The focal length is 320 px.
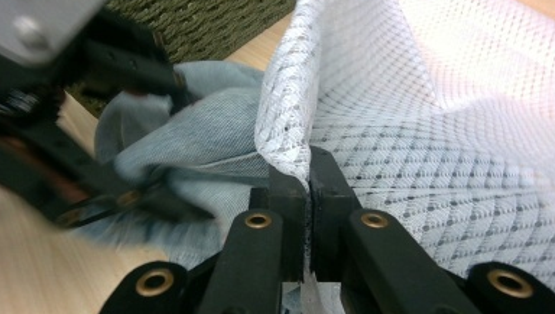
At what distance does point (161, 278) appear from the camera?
0.197 feet

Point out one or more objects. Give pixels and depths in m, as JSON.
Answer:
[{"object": "denim", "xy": [210, 136], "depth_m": 0.139}]

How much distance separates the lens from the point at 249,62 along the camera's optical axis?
309 mm

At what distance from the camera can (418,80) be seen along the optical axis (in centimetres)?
23.5

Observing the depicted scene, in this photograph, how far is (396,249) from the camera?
62mm

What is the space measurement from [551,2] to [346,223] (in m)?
0.38

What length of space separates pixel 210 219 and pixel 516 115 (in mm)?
235

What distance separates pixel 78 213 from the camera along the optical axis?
12.6 centimetres

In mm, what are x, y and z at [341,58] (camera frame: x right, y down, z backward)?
(42, -64, -204)

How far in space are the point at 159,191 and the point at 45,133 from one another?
5.2 cm

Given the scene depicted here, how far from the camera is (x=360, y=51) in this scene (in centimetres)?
21.5

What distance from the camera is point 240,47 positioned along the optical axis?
31.7 cm

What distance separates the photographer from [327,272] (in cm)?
8.2

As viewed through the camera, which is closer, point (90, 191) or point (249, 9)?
point (90, 191)

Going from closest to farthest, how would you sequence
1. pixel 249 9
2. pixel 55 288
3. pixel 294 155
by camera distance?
pixel 294 155
pixel 55 288
pixel 249 9

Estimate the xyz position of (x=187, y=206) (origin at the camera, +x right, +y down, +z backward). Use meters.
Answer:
(-0.046, 0.025, -0.159)
